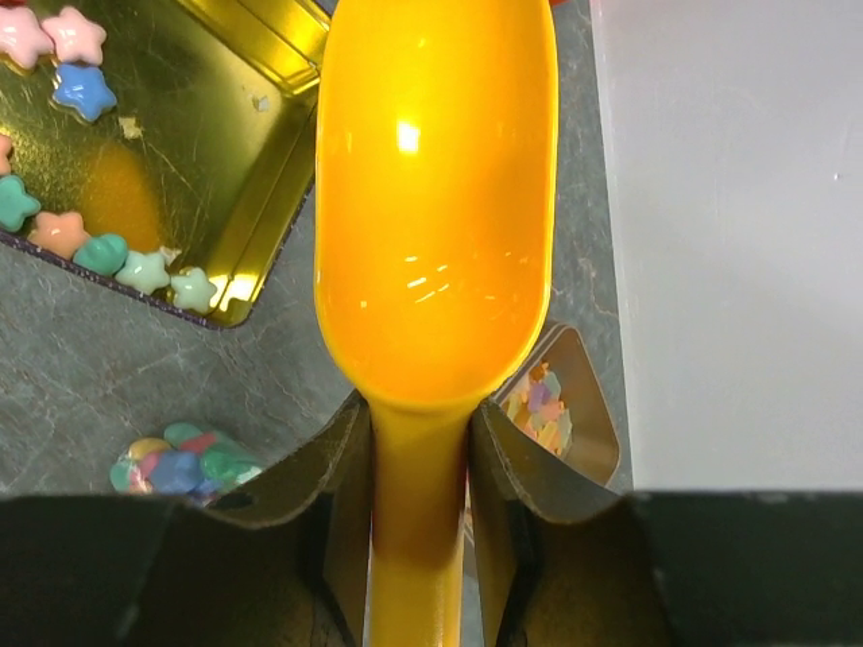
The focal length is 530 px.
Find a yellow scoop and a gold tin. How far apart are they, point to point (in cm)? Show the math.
Yellow scoop: at (438, 113), depth: about 10.4 cm
Gold tin: at (196, 169), depth: about 28.3 cm
Offset in the image plane: about 13.5 cm
Depth offset = 28.3 - 10.4 = 17.9 cm
Total distance = sqrt(offset in the image plane^2 + depth offset^2) = sqrt(13.5^2 + 17.9^2) = 22.4 cm
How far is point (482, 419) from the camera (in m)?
0.12
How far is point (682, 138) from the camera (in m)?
0.51
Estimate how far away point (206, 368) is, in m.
0.30
